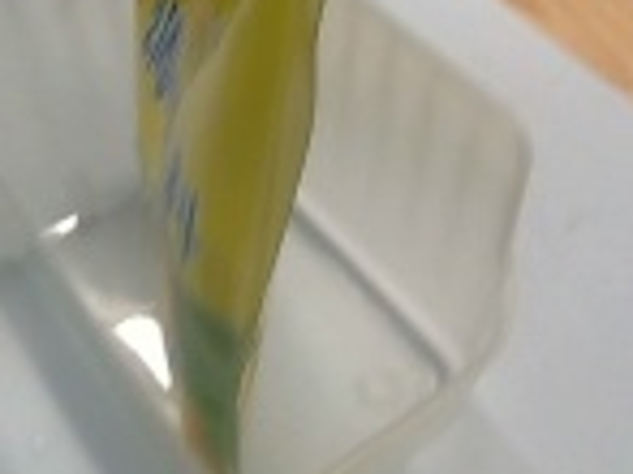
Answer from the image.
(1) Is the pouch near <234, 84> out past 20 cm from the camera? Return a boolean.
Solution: false
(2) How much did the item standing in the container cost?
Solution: The photo doesn't show a price, so I can't tell what it cost.
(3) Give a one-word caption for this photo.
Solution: Packaging
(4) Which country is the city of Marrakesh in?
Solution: Morocco
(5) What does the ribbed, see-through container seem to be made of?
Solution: Clear plastic
